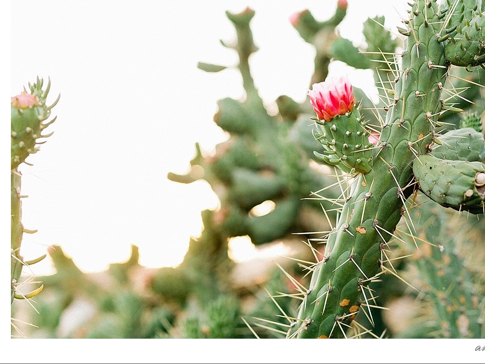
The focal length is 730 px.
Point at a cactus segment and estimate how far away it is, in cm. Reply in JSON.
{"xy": [376, 184], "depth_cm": 67.5}
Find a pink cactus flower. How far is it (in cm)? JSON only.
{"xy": [331, 98], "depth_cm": 64.3}
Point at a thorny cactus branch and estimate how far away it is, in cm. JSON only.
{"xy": [397, 152], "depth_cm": 67.4}
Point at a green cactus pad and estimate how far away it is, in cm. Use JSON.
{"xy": [456, 183], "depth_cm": 61.5}
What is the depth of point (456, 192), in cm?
61.3
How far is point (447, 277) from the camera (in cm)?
90.2
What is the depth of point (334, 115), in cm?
64.5
